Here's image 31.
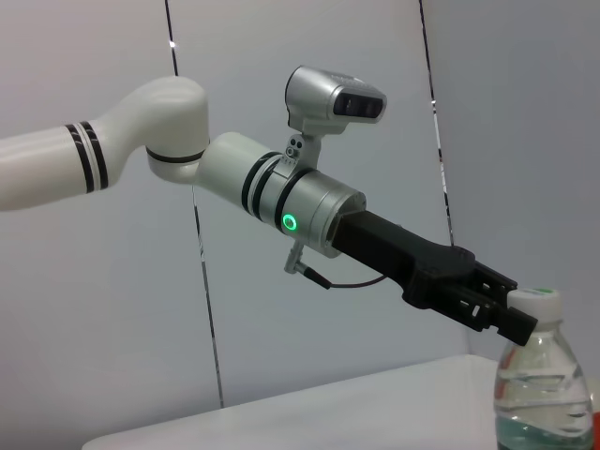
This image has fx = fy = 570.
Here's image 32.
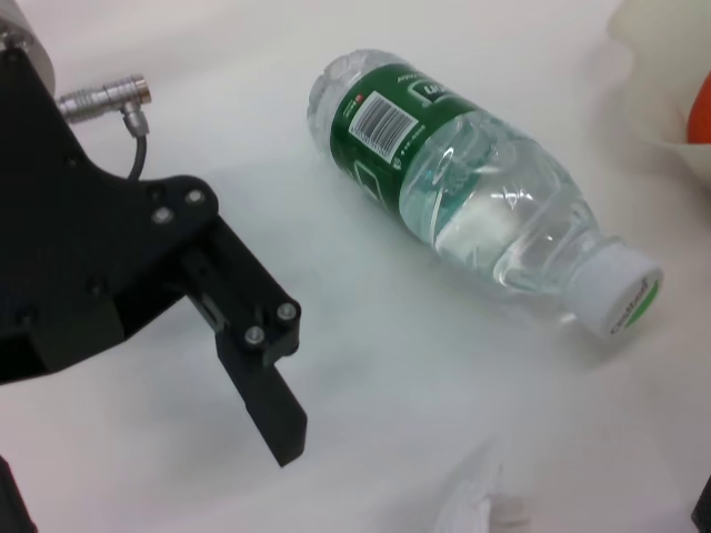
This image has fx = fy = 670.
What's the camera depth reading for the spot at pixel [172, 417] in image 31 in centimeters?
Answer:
81.4
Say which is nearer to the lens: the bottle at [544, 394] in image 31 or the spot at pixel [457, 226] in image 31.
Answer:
bottle at [544, 394] in image 31
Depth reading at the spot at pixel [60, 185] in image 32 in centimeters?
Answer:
15.2
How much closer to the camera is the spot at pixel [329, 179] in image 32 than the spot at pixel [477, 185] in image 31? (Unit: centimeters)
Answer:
50.8
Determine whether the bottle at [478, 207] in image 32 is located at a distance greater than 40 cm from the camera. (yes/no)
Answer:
No
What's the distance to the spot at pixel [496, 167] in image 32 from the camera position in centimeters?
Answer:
25.7
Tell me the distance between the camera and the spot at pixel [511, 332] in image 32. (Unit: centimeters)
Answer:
26.7
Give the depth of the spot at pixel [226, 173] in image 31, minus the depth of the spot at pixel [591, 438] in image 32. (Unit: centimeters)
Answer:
22.3
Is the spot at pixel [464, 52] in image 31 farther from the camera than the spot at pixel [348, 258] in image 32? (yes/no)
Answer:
Yes
